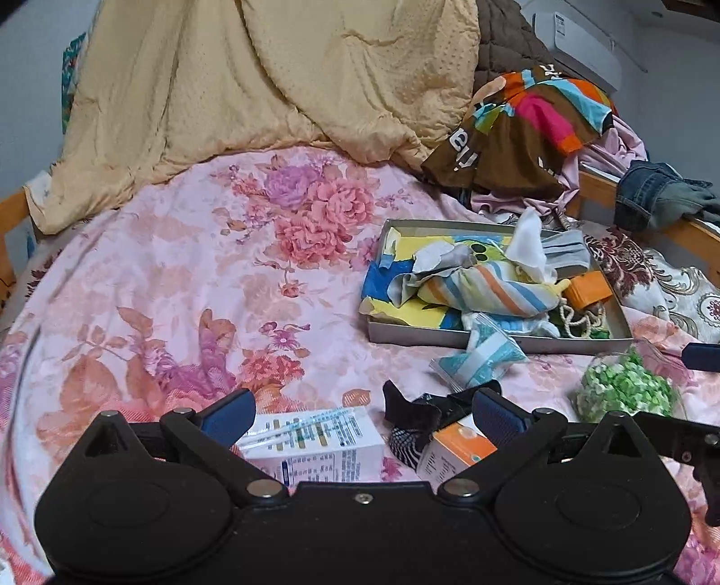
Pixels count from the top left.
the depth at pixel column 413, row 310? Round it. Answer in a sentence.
Pixel column 413, row 310 is at a depth of 0.43 m.
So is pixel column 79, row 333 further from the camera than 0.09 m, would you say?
yes
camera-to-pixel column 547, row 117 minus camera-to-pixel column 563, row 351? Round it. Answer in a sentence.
The depth gap between pixel column 563, row 351 and the farther pixel column 547, row 117 is 0.20 m.
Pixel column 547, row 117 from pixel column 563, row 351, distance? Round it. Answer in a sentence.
The real-world distance between pixel column 547, row 117 and pixel column 563, row 351 is approximately 0.52 m.
